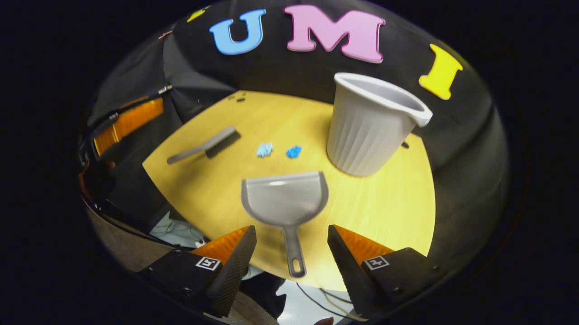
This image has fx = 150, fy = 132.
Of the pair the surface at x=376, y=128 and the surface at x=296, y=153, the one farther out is the surface at x=296, y=153.
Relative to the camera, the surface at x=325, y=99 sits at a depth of 62cm.
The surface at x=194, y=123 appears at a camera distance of 59cm.
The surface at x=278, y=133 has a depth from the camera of 50cm.
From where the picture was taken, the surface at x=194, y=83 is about 66cm away.
